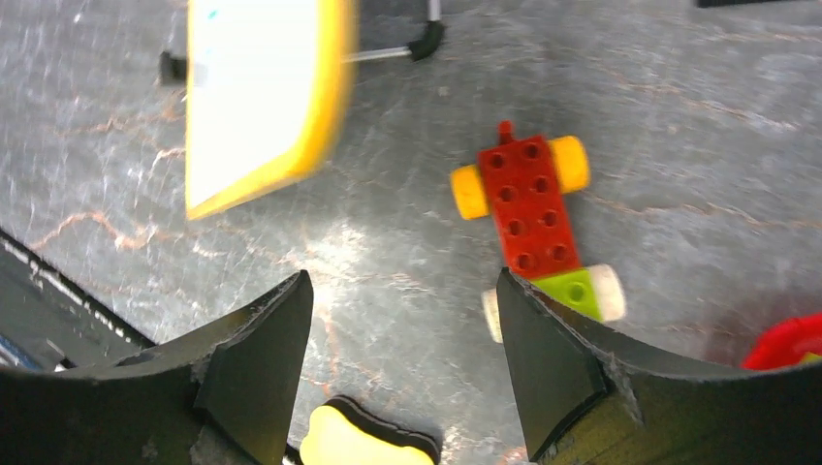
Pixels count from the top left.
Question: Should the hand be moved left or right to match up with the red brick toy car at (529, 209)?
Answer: right

